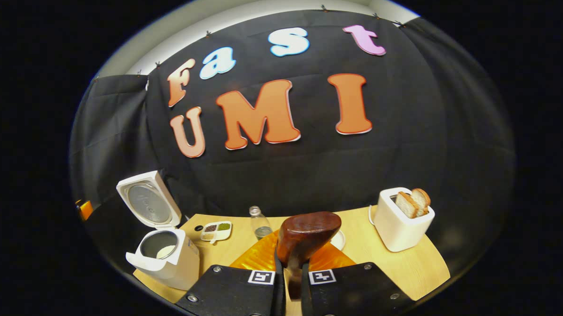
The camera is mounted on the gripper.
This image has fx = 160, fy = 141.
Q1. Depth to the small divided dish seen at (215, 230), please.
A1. approximately 0.599 meters

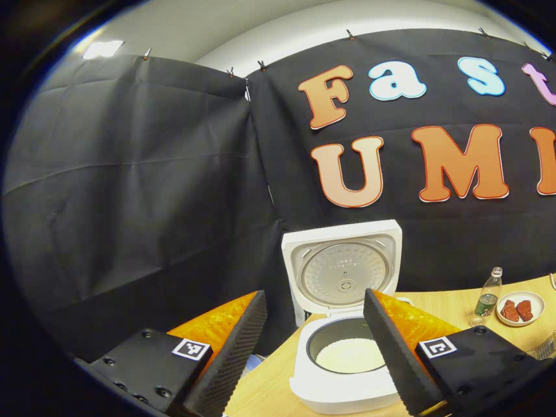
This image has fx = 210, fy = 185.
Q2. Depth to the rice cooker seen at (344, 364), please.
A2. approximately 0.344 meters

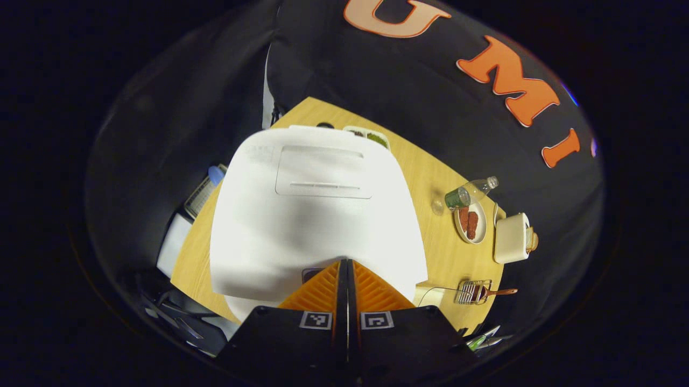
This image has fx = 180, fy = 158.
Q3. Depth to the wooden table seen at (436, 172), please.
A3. approximately 0.549 meters

